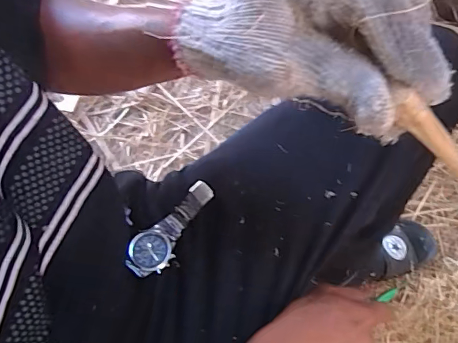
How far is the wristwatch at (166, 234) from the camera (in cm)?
41.4
